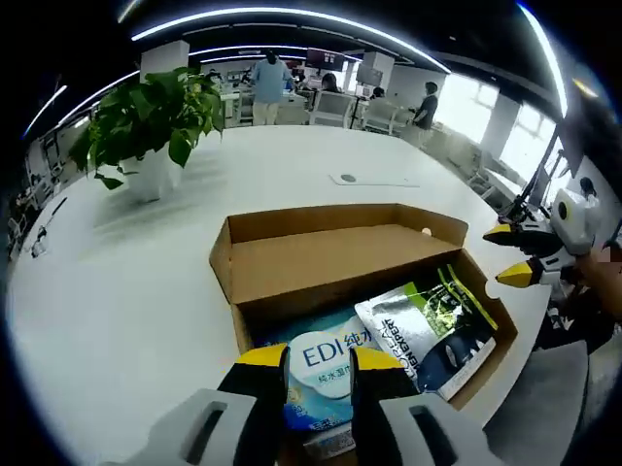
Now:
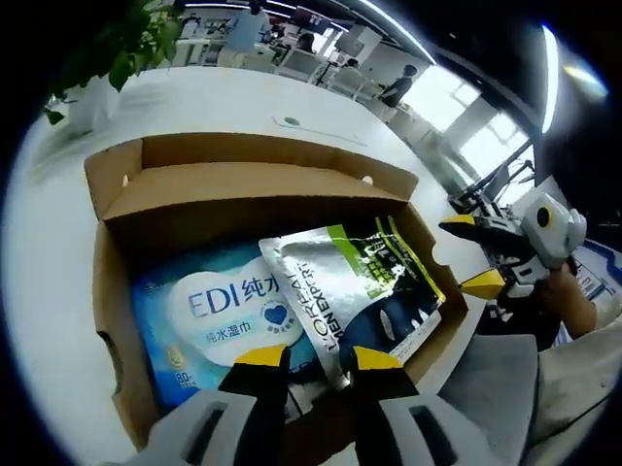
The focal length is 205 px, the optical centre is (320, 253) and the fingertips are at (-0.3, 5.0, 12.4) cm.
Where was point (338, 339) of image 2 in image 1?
[416, 370]
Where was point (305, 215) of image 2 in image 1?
[384, 276]
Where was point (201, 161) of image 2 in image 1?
[284, 235]
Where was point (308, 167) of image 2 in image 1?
[375, 226]
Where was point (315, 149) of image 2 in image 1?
[378, 209]
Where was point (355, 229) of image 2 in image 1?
[423, 283]
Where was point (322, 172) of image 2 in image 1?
[387, 229]
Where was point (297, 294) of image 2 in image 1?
[386, 342]
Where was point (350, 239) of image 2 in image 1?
[420, 293]
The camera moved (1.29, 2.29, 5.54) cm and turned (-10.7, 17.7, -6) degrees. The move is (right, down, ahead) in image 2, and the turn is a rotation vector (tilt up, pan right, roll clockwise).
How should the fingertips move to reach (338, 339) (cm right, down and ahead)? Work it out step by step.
In image 1: (416, 370)
Lens distortion: too large to triangulate
Depth ≈ 12.8 cm
Right of the camera ≈ 1.2 cm
Down from the camera ≈ 5.7 cm
Offset = (right, down, depth) − fingertips = (1.2, 5.7, 12.8) − (-0.3, 5.0, 12.4) = (1.5, 0.7, 0.4) cm
Between the fingers? yes
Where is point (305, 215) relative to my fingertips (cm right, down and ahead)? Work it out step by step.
In image 1: (384, 276)
Lens distortion: too large to triangulate
Depth ≈ 16.3 cm
Right of the camera = (x − centre x) × depth / focal length = (305 − 320) × 16.3 / 205 = -1.2 cm
Down from the camera = (y − centre y) × depth / focal length = (215 − 253) × 16.3 / 205 = -3.0 cm
Offset = (right, down, depth) − fingertips = (-1.2, -3.0, 16.3) − (-0.3, 5.0, 12.4) = (-0.9, -8.0, 3.9) cm
Between the fingers? no
